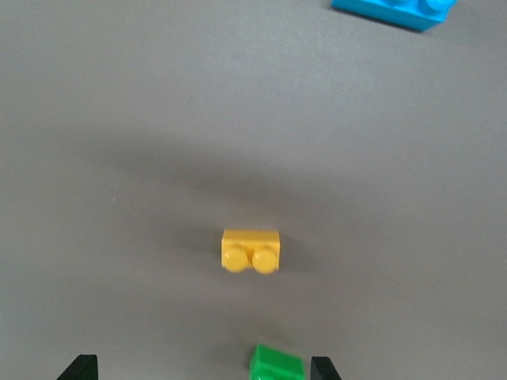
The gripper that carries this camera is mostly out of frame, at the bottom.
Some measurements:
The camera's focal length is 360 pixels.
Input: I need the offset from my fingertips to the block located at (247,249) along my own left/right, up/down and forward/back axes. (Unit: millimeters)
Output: 30 mm right, 20 mm up and 223 mm forward, gripper frame.
